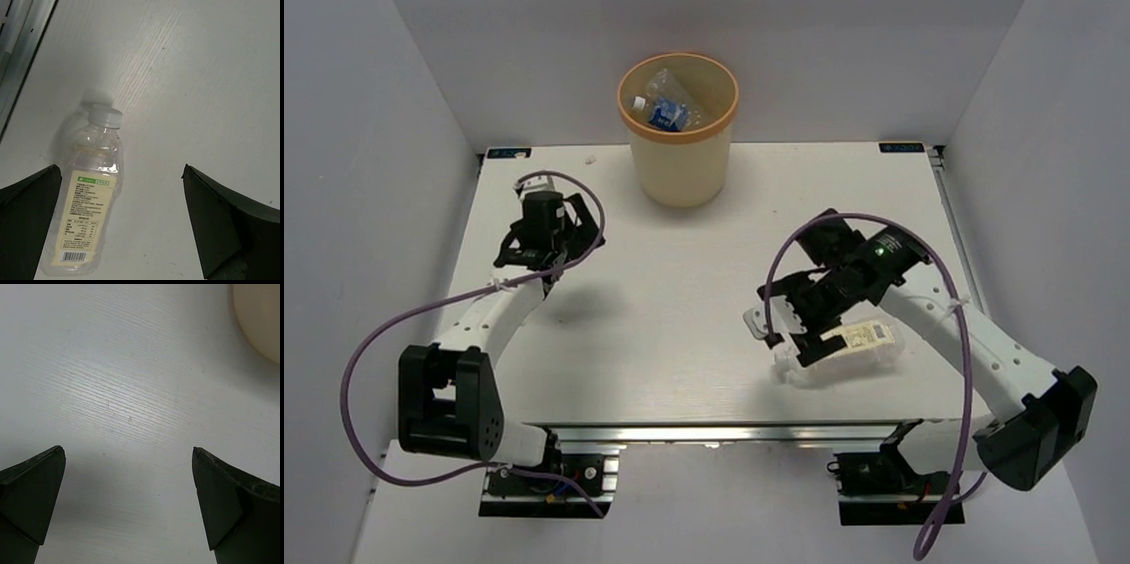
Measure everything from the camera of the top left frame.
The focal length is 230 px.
> What forward advance puts the fingertips level with the bottle at 85,216, in centimetres?
2.1
> Is the bottle at 85,216 on the gripper's right or left side?
left
